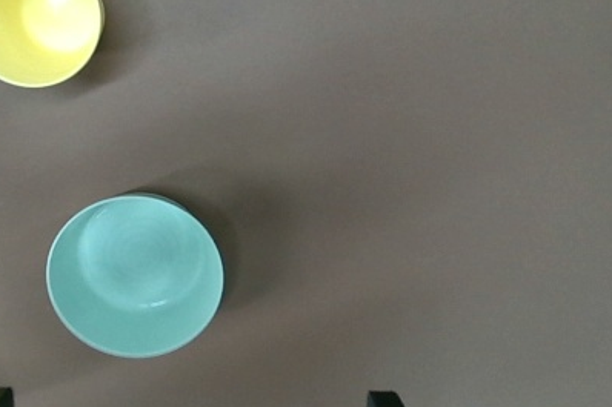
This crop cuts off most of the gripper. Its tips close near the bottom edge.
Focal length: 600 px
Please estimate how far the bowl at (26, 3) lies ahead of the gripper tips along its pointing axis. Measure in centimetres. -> 23.3 centimetres
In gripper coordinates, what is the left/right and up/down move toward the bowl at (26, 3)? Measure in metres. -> left by 0.122 metres and up by 0.153 metres
